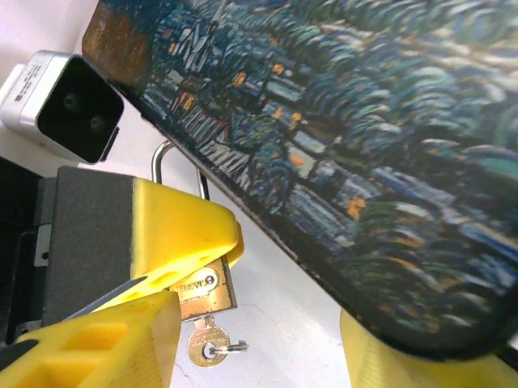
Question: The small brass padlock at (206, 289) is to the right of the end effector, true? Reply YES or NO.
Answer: NO

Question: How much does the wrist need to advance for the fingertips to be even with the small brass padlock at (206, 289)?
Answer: 17 millimetres

